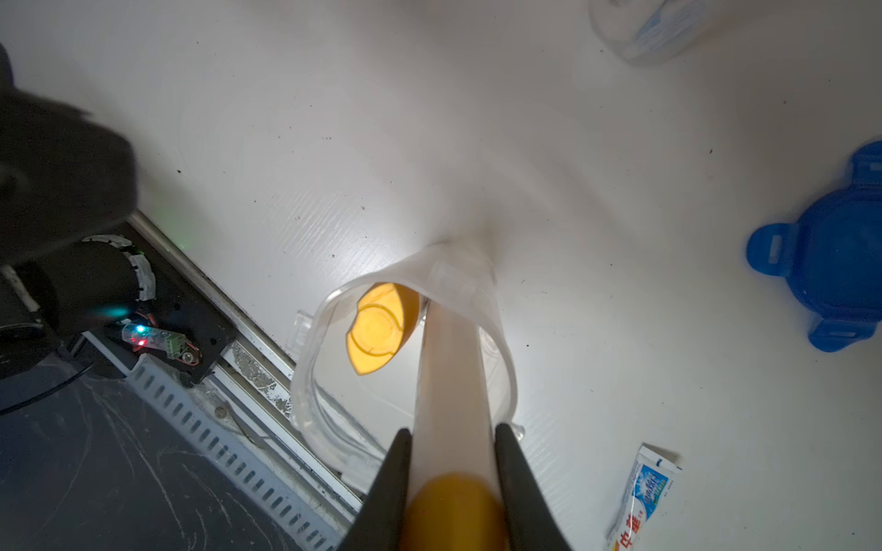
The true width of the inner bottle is 1 inch.
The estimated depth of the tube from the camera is 10 inches.
